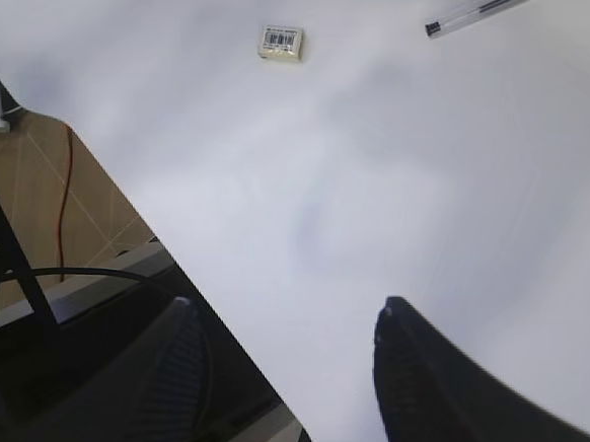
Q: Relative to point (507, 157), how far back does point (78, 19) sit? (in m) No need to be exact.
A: 0.09
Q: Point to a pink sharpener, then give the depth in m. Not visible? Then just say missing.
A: missing
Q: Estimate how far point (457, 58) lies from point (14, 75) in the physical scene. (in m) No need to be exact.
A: 0.38
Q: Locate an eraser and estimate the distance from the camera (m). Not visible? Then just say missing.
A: (282, 41), 0.37m
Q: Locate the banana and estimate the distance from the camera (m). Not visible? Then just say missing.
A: missing
